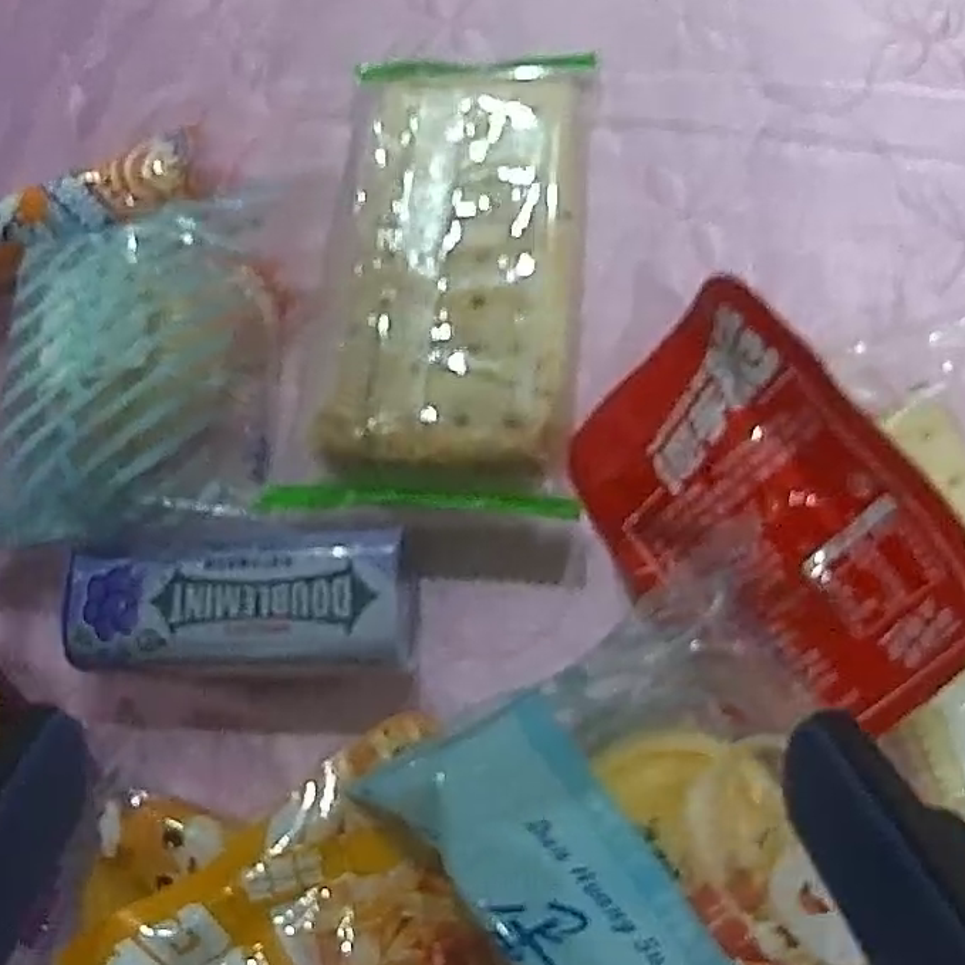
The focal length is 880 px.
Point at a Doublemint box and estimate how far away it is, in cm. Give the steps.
Pixel: (239, 604)
Edges: (235, 546), (239, 674)
Size in the image = sqrt((239 - 235)^2 + (674 - 546)^2) = 128 px
True size: about 2.9 cm
Distance = focal length * true size / size in the image = 880 * 2.9 / 128 = 19.9 cm
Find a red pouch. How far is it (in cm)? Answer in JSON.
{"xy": [786, 512], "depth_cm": 15.8}
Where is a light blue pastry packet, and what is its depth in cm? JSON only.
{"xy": [573, 924], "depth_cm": 12.7}
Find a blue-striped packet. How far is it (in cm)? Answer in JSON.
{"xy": [132, 370], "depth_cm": 19.3}
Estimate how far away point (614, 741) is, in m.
0.146
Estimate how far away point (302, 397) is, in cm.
22.5
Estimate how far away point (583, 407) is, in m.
0.208
